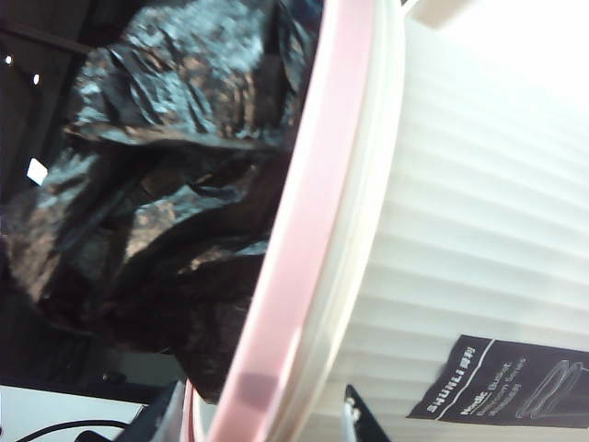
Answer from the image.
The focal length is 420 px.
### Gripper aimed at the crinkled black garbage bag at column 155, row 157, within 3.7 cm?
no

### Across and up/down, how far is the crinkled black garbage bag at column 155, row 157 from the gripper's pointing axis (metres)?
Shift 0.038 m left and 0.029 m up.

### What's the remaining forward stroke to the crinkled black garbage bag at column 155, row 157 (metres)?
0.060 m ahead.

